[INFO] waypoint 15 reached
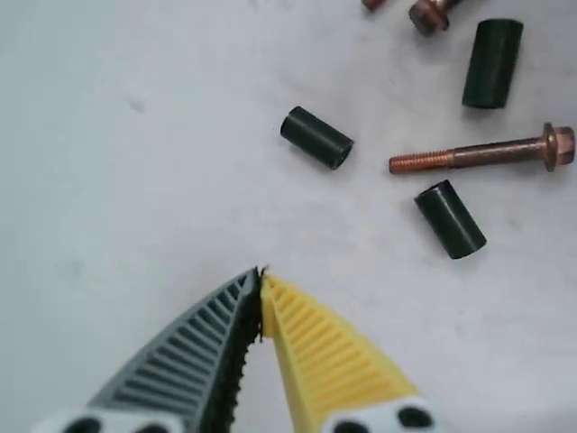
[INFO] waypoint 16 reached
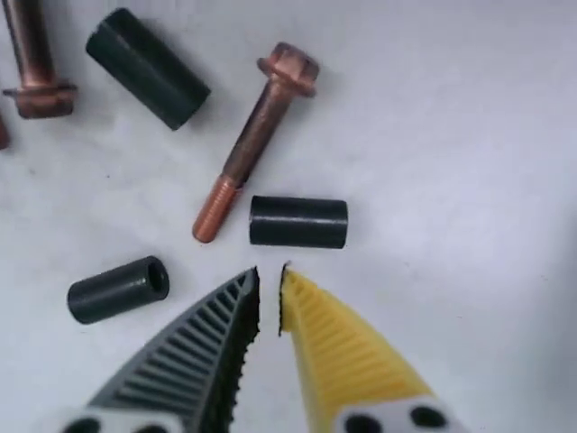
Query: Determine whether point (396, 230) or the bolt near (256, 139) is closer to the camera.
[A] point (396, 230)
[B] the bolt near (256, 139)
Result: [B]
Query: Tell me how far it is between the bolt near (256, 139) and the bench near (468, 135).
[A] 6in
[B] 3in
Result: [B]
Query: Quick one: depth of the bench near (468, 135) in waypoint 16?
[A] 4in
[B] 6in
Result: [B]
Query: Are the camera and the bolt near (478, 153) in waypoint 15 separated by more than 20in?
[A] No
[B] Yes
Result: [A]
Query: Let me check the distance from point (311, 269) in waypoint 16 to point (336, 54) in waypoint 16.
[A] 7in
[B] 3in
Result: [B]
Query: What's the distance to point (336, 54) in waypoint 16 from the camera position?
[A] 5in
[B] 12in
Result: [A]
